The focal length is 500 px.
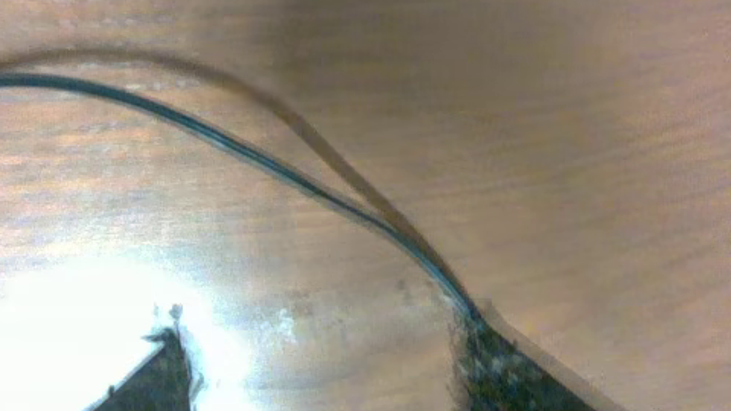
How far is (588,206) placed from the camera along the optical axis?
221 millimetres

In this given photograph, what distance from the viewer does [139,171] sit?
0.169 m

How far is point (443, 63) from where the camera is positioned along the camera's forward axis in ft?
0.641

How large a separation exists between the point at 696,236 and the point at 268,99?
20.1 cm

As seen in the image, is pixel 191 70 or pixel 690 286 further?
pixel 690 286

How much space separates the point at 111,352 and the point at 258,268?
0.202 ft

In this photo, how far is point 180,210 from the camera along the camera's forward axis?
0.175 m

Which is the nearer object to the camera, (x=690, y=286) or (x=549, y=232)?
(x=549, y=232)

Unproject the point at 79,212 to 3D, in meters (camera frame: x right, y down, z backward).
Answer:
(-0.101, 0.003, -0.166)

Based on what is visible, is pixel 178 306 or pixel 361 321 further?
pixel 361 321

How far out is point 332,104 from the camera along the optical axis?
185mm

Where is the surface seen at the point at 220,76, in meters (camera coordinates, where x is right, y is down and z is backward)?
(-0.053, -0.047, -0.173)

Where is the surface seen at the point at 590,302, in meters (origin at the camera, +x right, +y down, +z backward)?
(0.097, 0.042, -0.227)

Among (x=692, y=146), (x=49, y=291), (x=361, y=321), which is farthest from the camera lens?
(x=692, y=146)

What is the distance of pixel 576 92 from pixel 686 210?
77mm

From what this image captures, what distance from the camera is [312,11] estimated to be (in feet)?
0.586

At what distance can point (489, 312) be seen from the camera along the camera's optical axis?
0.215 m

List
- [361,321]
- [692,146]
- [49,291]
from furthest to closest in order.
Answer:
[692,146]
[361,321]
[49,291]

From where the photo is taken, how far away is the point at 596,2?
0.210m

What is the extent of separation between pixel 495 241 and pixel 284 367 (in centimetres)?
10.0

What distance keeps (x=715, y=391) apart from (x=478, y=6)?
21.2 cm

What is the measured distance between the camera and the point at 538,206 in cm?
21.4

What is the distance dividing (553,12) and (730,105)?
0.096m
